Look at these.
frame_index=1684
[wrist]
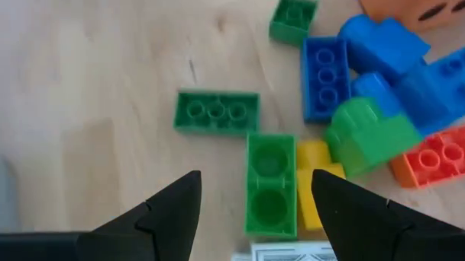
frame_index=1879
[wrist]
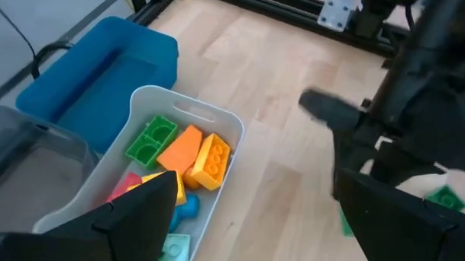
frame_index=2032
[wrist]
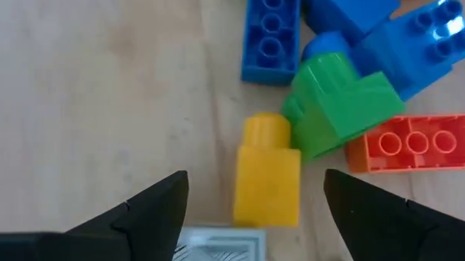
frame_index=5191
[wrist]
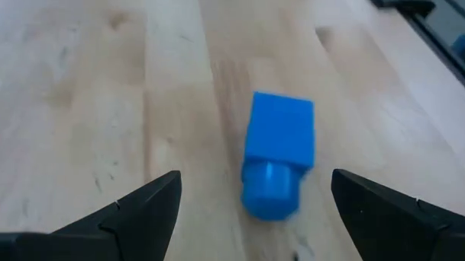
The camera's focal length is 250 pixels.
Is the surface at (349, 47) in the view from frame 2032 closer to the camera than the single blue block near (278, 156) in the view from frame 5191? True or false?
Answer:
false
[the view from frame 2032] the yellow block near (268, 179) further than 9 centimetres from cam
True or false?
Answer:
true
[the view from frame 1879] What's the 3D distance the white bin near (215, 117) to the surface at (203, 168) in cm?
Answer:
6.1 centimetres
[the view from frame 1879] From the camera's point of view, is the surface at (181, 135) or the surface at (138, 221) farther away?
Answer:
the surface at (181, 135)
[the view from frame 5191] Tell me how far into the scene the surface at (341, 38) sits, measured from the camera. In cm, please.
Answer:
20.9 centimetres
